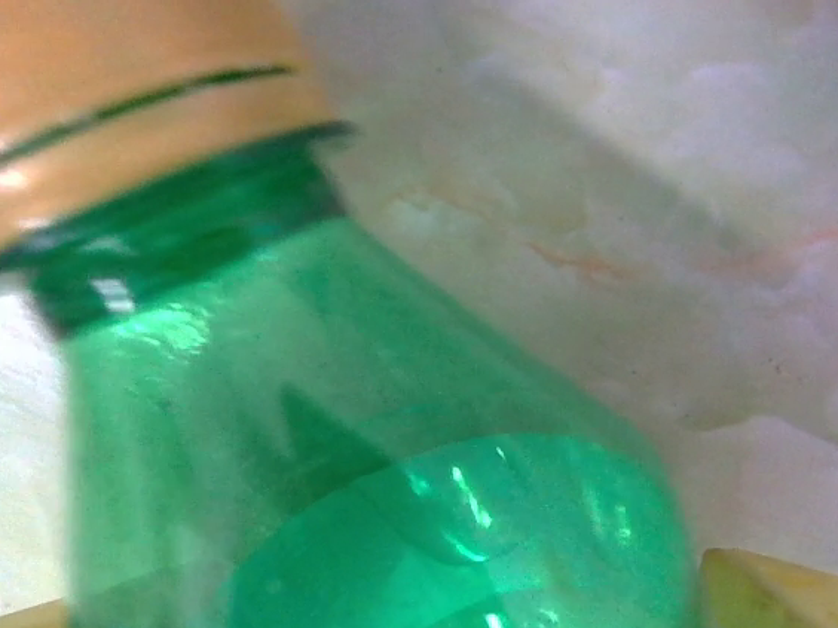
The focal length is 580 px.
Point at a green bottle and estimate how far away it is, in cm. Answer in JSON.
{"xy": [346, 505], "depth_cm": 8.2}
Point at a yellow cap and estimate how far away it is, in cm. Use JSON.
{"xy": [58, 66], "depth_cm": 6.6}
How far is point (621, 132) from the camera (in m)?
0.074
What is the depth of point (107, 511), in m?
0.089
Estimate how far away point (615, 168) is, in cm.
7.6
